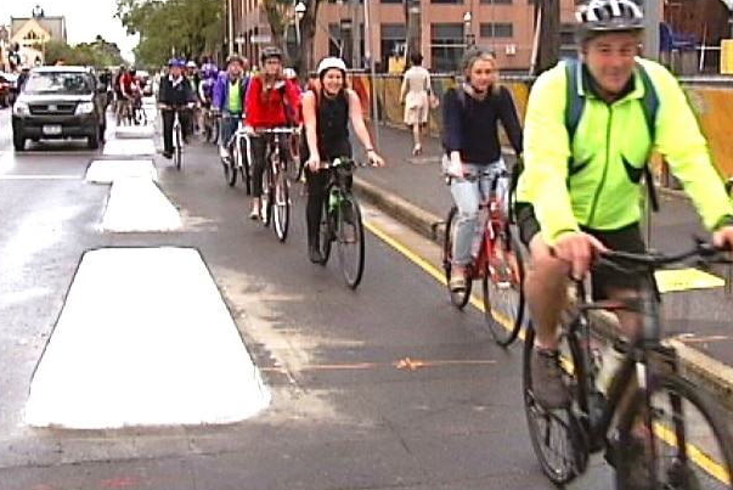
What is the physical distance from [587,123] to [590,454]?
4.20 feet

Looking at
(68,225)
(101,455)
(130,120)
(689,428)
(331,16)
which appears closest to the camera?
(689,428)

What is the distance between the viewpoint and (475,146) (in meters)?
8.45

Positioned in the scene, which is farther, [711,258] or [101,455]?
[101,455]

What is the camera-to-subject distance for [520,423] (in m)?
6.22

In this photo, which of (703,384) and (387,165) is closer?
(703,384)

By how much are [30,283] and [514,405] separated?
514cm

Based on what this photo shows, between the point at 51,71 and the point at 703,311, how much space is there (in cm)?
2262

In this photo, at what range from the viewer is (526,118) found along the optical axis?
4667mm

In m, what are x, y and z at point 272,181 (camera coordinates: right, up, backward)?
(-0.98, 0.66, -13.01)

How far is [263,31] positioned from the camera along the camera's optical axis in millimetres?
62609

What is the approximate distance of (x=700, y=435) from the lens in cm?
398

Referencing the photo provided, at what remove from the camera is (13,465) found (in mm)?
5598

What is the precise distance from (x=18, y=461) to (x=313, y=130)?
4.93 m

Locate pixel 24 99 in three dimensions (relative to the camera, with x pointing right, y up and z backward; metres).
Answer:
(-7.35, 3.14, -26.66)

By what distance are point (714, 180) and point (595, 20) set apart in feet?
2.33

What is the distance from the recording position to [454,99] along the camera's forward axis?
8333mm

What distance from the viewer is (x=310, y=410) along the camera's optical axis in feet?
21.3

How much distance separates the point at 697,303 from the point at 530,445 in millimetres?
3124

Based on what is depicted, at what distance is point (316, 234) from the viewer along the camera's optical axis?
10.9 meters

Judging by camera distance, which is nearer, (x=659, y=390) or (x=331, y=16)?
(x=659, y=390)

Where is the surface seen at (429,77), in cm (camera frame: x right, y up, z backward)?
(134, 357, -2649)

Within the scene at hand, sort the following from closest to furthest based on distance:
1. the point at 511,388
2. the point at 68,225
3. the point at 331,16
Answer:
1. the point at 511,388
2. the point at 68,225
3. the point at 331,16
